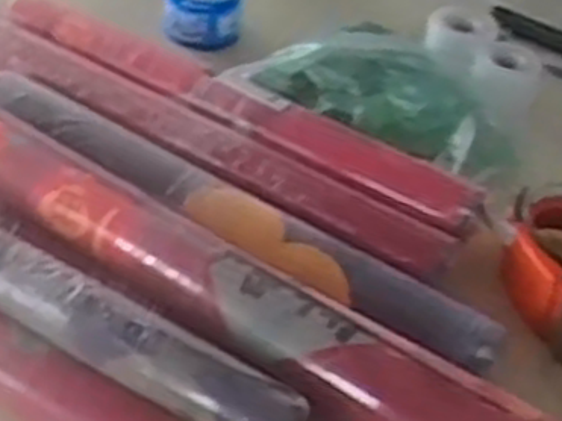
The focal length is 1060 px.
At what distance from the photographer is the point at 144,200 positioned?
784mm

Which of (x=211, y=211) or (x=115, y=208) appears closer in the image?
(x=115, y=208)

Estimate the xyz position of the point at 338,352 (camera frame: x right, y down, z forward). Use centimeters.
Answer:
(3.6, 8.9, 66.2)

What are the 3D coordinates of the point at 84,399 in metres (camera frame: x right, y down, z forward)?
(-0.129, 0.123, 0.685)

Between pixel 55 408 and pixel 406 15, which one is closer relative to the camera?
pixel 55 408

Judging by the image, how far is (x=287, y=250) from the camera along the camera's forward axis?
2.652 feet

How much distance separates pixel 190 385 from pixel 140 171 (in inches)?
10.85

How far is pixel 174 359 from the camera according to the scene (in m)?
0.665

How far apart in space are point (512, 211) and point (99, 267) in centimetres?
34.8

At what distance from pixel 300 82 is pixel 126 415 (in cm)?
44.6

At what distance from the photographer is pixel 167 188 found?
2.898ft

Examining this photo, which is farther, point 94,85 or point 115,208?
point 94,85

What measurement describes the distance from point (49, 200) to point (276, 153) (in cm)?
21.0

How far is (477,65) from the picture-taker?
3.383 ft

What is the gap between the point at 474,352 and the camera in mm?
752

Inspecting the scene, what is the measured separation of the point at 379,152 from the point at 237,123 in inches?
5.01

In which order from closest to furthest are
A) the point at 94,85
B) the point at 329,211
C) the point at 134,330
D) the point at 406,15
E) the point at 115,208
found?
the point at 134,330 → the point at 115,208 → the point at 329,211 → the point at 94,85 → the point at 406,15

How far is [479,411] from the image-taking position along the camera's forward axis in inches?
25.39

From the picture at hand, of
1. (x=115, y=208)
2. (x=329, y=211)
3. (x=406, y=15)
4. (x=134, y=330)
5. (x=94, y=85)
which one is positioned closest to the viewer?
(x=134, y=330)

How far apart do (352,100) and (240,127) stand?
5.16 inches

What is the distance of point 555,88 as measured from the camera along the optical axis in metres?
1.079

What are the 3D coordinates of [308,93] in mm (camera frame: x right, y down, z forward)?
(26, -111, 1018)

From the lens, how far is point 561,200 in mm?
890
